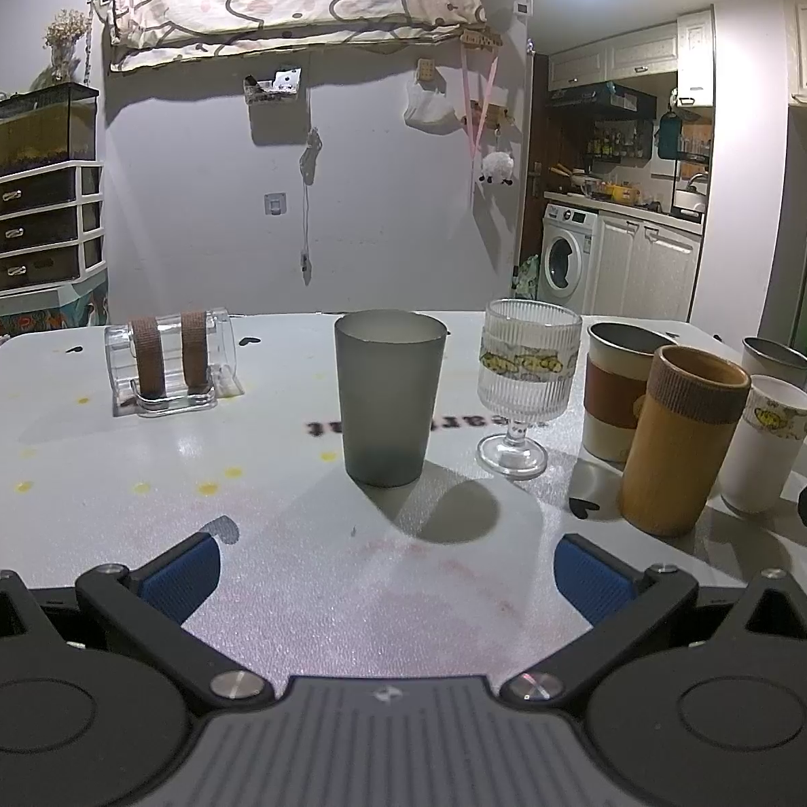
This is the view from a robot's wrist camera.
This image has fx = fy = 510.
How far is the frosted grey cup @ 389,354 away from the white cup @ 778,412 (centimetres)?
29 centimetres
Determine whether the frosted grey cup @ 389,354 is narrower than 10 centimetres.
yep
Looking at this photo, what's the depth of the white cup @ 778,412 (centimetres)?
29 centimetres
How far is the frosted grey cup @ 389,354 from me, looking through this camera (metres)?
0.31 metres
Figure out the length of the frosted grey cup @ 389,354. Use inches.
5 inches
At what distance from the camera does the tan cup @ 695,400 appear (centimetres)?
27 centimetres
